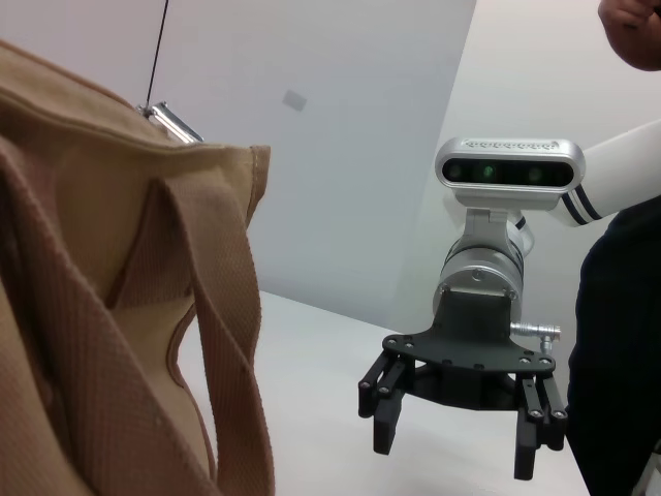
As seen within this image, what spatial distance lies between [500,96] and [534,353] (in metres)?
1.139

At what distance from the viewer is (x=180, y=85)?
0.829 metres

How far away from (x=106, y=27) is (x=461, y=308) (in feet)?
1.811

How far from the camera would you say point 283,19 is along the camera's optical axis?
2.621 ft

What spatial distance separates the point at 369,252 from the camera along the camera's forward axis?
32.71 inches

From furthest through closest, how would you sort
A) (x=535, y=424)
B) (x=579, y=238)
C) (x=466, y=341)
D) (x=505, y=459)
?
(x=579, y=238), (x=505, y=459), (x=466, y=341), (x=535, y=424)

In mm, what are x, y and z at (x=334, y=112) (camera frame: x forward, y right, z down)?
(809, 13, -178)

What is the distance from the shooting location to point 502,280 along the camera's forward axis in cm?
44.6

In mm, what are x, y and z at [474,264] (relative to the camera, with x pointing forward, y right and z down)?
(455, 109, 10)

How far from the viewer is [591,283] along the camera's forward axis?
2.814 ft

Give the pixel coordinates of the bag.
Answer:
[93, 310]

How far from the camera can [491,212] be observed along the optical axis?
0.483 meters

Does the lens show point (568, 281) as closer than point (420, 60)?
No

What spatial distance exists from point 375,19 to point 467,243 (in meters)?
0.406

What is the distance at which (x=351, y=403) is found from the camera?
0.512 m

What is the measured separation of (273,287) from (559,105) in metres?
0.880

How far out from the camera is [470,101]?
141.8 cm

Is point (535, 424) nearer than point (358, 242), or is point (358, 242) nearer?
point (535, 424)
